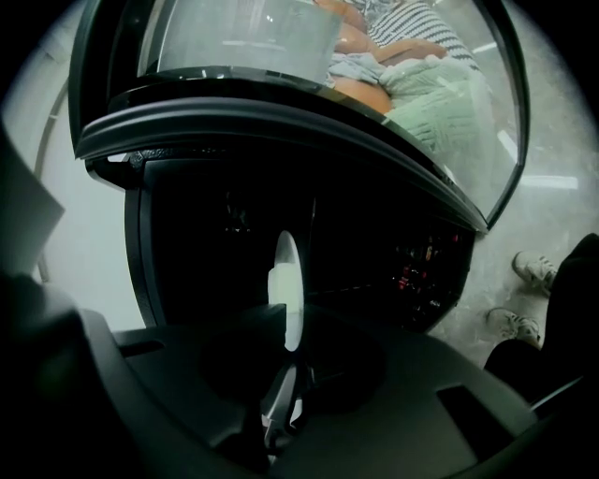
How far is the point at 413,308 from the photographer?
400 millimetres

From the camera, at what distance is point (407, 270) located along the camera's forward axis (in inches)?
20.01

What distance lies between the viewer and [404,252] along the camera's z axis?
48.6 cm
